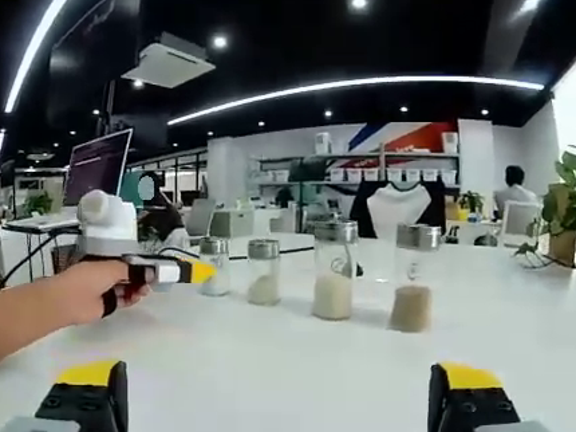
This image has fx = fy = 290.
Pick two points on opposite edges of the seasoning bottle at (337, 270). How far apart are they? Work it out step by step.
Physical span ~ 4.9 cm
Edges: (317, 270), (356, 271)
Span in pixels = sqrt((356 - 317)**2 + (271 - 270)**2) = 39 px
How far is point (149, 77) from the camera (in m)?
2.875
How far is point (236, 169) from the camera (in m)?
5.872
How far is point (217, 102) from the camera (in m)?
4.755
